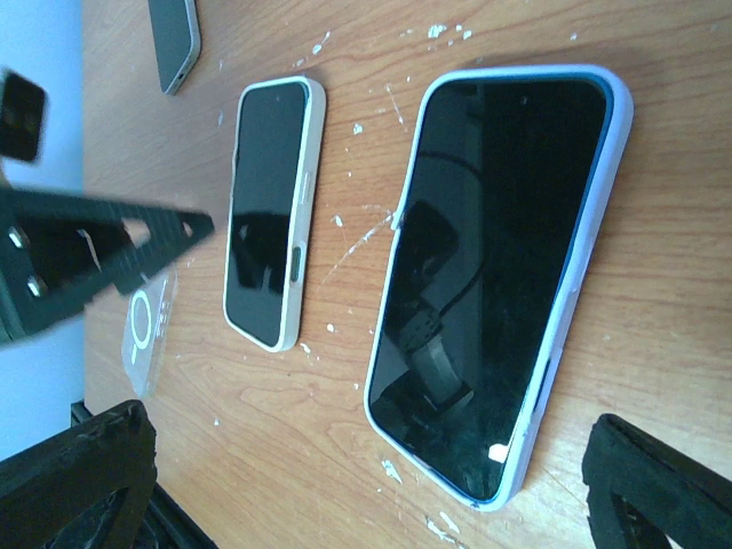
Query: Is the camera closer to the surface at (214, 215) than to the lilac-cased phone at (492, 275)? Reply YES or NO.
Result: NO
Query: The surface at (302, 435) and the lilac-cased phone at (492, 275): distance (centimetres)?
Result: Approximately 15.9 centimetres
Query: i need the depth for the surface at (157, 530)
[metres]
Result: Approximately 0.411 metres
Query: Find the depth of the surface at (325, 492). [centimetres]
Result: Approximately 24.2 centimetres
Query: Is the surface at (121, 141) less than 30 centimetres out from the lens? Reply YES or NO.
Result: NO
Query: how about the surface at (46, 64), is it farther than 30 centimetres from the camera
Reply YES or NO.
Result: YES
